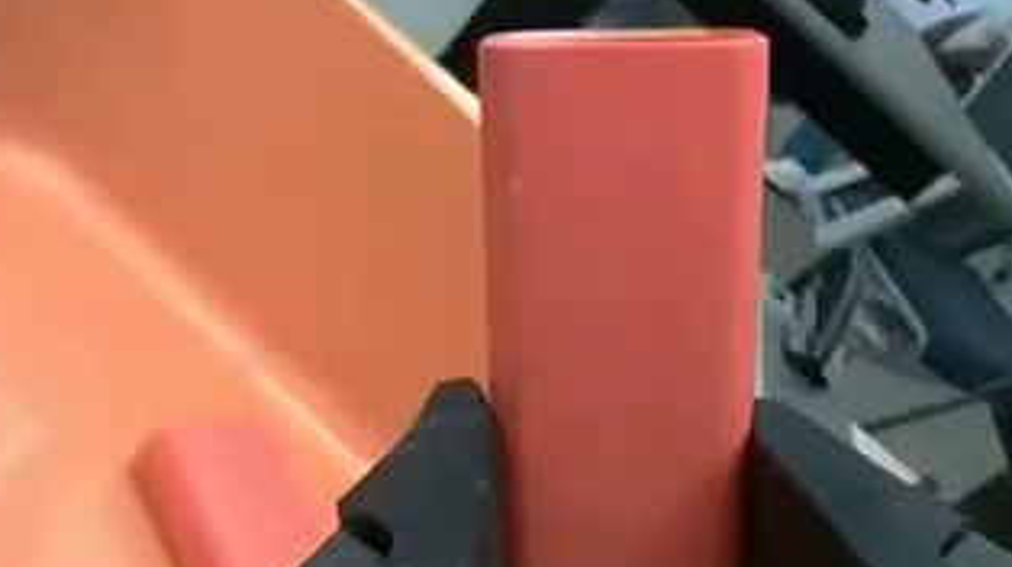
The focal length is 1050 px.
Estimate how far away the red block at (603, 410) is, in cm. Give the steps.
Physical span ≈ 2.2 cm
Edge pixels: (497, 410), (749, 410)
Span in pixels = 749 - 497 = 252 px
Distance from the camera = focal length × physical span / span in pixels = 1050 × 2.2 / 252 = 9.2 cm
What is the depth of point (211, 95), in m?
0.227
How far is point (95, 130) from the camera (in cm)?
23.4
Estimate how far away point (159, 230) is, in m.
0.237
